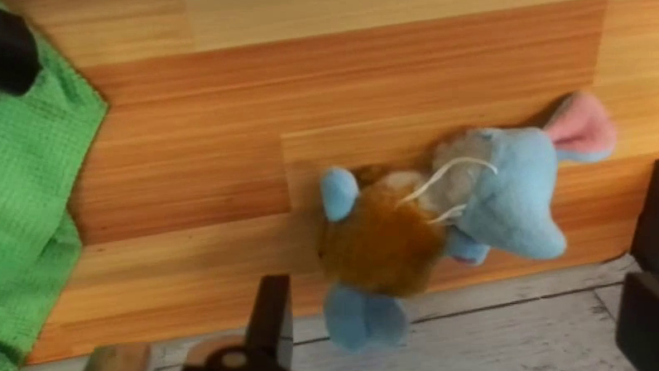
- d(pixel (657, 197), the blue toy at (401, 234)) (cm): 10.6
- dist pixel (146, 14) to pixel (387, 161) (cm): 8.6
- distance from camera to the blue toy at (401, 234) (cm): 18.9
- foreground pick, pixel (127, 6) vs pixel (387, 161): pixel (127, 6)
